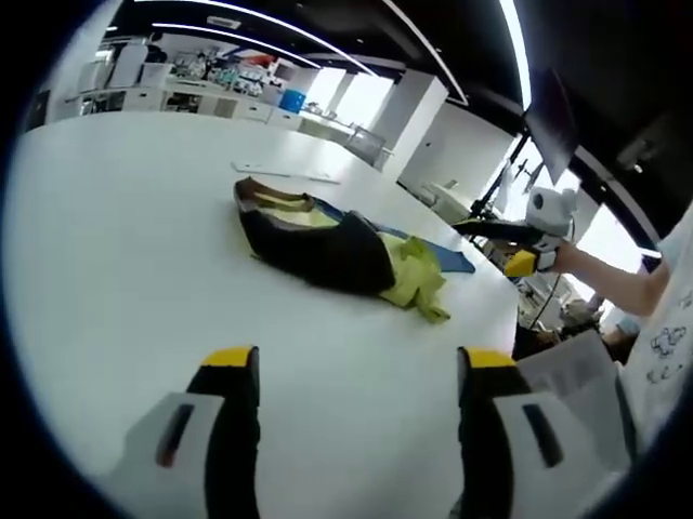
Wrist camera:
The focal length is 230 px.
The point at (x=272, y=335) sits 0.18 m from the camera.
The point at (x=495, y=406) sits 0.06 m from the camera.
The point at (x=446, y=81) sits 3.52 m from the camera.
The point at (x=291, y=235) sits 0.23 m from the camera.
The point at (x=305, y=75) sits 5.75 m from the camera.
